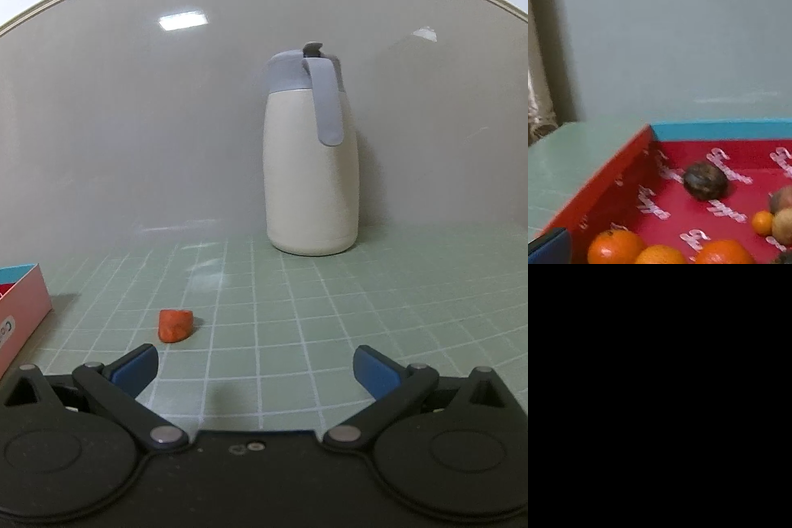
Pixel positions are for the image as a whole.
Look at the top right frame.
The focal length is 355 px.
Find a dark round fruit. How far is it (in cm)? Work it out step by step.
Pixel: (705, 180)
Edge pixels: (688, 166), (723, 198)
Size in pixels = sqrt((723 - 688)^2 + (198 - 166)^2) = 47 px
True size ≈ 4.5 cm
Distance = focal length * true size / size in pixels = 355 * 4.5 / 47 = 34.0 cm
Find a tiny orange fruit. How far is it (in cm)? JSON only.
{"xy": [762, 222], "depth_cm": 26.4}
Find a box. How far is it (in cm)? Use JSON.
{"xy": [613, 182], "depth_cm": 30.3}
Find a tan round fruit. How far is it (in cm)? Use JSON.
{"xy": [788, 224], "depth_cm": 24.5}
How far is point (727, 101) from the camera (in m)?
0.608
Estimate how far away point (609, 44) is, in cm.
64.7
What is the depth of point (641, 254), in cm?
21.0
